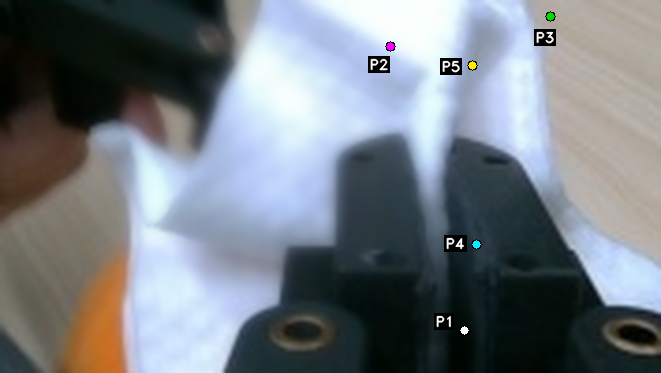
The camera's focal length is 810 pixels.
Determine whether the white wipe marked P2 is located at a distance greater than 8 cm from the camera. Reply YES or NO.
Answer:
YES.
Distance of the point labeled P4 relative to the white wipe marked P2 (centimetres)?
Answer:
5.2 cm.
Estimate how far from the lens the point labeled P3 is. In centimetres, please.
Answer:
36.8 cm.
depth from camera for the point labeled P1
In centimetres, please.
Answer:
8.0 cm.
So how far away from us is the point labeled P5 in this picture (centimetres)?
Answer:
12.7 cm.
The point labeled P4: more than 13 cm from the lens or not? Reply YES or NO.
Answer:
NO.
